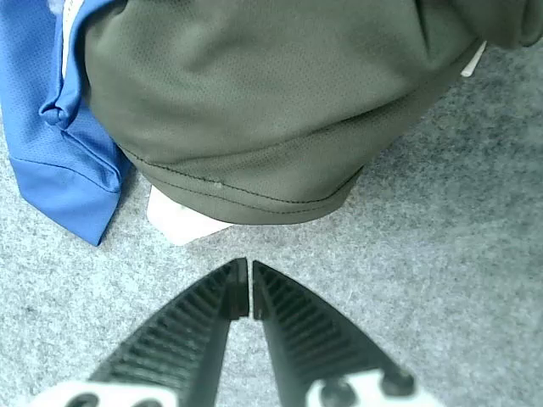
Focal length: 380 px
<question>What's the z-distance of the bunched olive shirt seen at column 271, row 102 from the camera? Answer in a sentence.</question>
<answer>The bunched olive shirt seen at column 271, row 102 lies at roughly 5.7 inches from the camera.</answer>
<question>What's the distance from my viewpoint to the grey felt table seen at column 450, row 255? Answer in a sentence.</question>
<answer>Measured from the camera, the grey felt table seen at column 450, row 255 is 7.0 inches away.</answer>
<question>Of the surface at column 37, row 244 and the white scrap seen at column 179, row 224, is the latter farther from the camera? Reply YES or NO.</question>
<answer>NO</answer>
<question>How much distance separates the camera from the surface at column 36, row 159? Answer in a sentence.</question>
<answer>The surface at column 36, row 159 sits 7.7 inches from the camera.</answer>
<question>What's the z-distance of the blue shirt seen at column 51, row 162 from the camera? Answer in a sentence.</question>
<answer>The distance between the camera and the blue shirt seen at column 51, row 162 comes out to 7.7 inches.</answer>
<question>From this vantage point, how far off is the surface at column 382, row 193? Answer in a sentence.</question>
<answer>The surface at column 382, row 193 has a depth from the camera of 7.1 inches.</answer>
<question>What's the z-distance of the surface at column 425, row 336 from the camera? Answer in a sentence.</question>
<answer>Measured from the camera, the surface at column 425, row 336 is 7.3 inches away.</answer>
